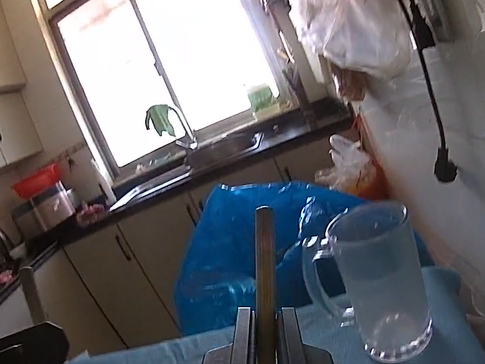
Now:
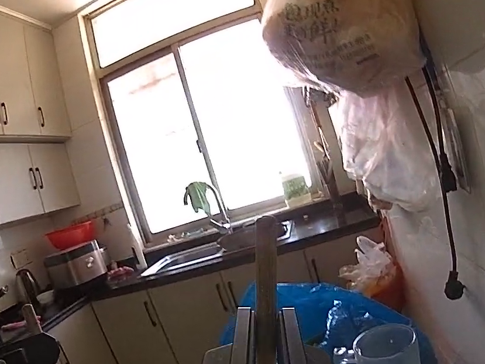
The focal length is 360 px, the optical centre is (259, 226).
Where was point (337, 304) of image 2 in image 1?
[310, 201]
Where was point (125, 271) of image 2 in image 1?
[95, 210]
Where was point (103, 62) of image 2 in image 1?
[50, 3]
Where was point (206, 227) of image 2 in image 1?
[174, 151]
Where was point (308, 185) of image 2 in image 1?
[275, 95]
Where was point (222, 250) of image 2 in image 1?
[190, 170]
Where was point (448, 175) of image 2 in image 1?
[422, 28]
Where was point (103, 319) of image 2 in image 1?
[77, 262]
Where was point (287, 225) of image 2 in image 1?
[257, 137]
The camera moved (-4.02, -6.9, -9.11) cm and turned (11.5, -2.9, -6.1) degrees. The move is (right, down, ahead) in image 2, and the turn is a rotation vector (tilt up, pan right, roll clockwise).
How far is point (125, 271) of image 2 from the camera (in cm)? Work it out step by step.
Match in image 1: (95, 210)
Lens distortion: too large to triangulate
Depth ~ 191.3 cm
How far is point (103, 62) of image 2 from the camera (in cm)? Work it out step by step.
Match in image 1: (50, 3)
Lens distortion: too large to triangulate
Depth ~ 207.1 cm
